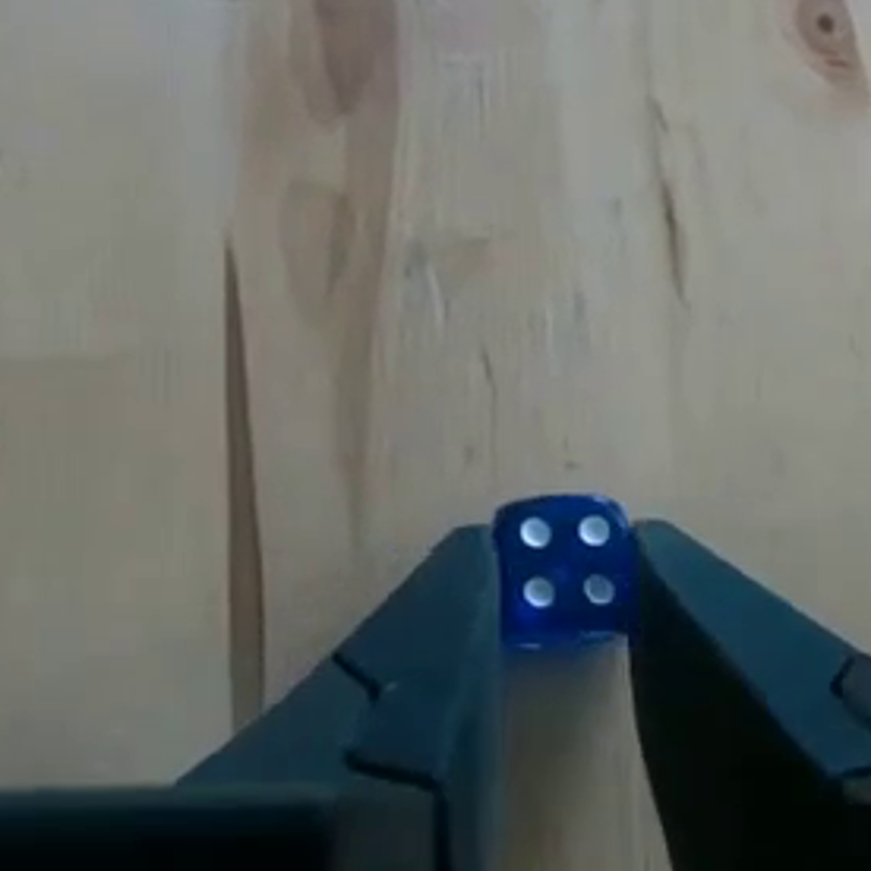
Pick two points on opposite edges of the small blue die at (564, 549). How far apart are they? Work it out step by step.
Actual size ≈ 1.5 cm
Edges: (564, 497), (564, 645)
Apparent size = 645 - 497 = 148 px
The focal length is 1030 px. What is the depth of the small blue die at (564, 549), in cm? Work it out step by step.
Distance = focal length * actual size / apparent size = 1030 * 1.5 / 148 = 10.4 cm
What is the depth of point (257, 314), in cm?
12.4
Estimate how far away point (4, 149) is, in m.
0.13
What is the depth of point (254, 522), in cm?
11.4
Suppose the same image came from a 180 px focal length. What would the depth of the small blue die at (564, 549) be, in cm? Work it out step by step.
Distance = focal length * actual size / apparent size = 180 * 1.5 / 148 = 1.8 cm
